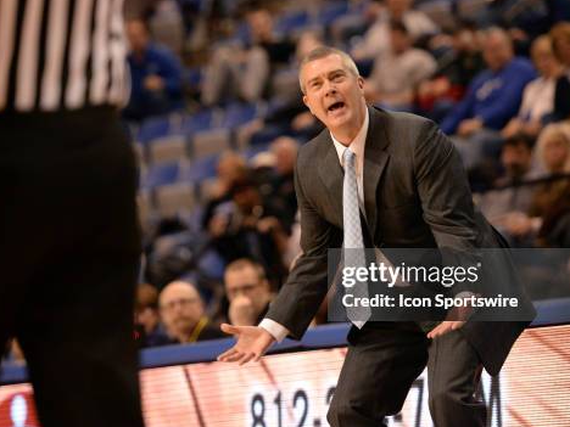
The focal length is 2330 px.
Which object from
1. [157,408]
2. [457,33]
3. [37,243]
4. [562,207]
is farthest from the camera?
[457,33]

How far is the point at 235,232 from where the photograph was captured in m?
16.2

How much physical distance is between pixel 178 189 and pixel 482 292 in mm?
14128

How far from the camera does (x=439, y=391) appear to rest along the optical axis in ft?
25.3

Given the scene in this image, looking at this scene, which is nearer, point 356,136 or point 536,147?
point 356,136

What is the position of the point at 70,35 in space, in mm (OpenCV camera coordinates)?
(-395, -327, 4285)

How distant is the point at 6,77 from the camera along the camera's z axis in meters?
4.16

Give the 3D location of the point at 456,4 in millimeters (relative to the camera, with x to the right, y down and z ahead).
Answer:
(1590, -1946, 21678)

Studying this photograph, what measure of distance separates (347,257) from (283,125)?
40.8 ft

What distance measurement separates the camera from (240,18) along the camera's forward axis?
28.1 meters

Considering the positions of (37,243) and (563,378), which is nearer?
(37,243)

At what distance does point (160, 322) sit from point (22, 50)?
32.4ft

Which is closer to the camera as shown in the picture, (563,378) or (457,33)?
(563,378)

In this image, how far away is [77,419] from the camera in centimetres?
428

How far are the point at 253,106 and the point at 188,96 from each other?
2.19 metres

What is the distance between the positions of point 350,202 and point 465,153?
7551 mm

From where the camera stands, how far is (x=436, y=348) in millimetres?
7944

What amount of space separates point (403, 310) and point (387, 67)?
37.6 ft

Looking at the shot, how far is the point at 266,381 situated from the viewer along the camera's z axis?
9.49 meters

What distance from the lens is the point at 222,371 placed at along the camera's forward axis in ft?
31.5

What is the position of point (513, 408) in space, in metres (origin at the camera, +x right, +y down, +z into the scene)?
(0.85, 0.73, 8.72)

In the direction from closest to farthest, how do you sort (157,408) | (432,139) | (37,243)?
1. (37,243)
2. (432,139)
3. (157,408)

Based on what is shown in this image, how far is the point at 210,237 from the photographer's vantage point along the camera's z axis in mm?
17069
